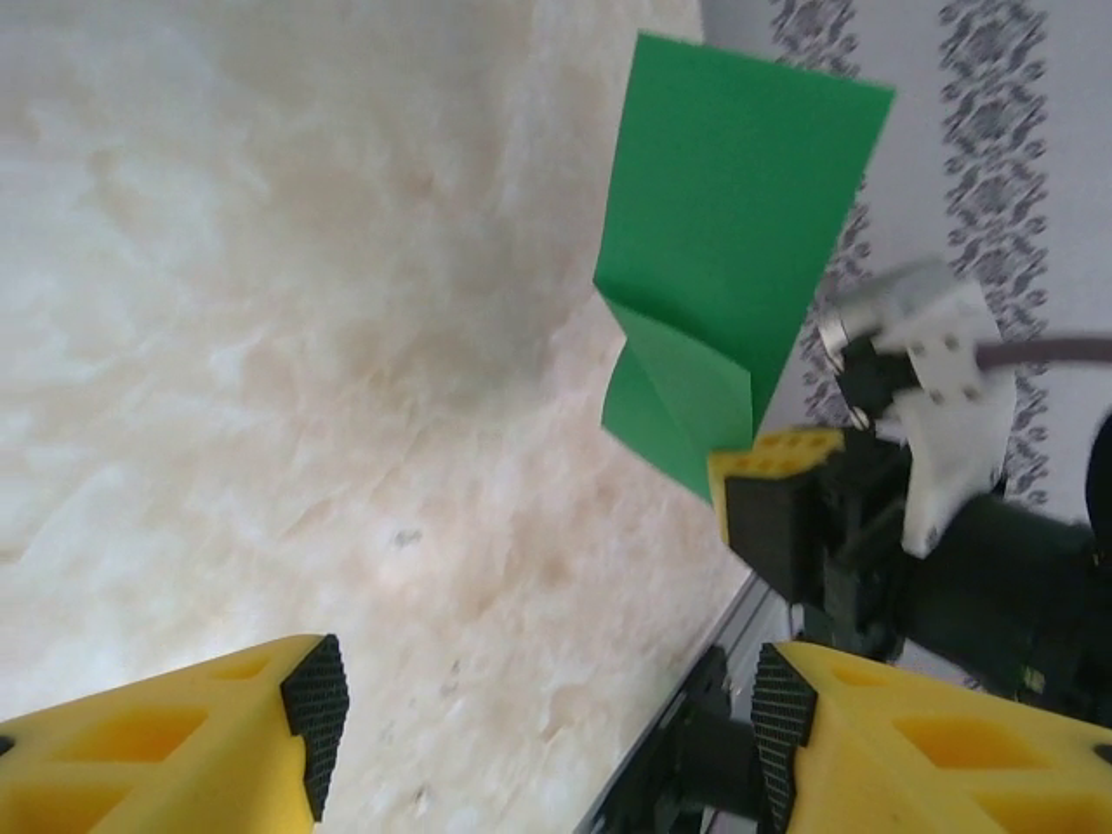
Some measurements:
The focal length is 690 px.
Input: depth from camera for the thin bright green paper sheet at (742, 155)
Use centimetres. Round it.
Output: 24
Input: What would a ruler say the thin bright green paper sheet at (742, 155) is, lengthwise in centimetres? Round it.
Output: 18
